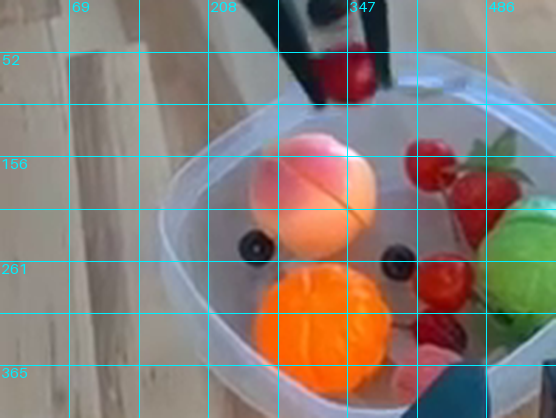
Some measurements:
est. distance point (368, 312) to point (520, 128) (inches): 6
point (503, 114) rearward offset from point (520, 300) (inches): 4
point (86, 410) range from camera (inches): 16
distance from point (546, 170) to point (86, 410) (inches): 9
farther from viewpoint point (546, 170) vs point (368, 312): point (546, 170)
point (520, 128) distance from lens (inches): 18
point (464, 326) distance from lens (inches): 15
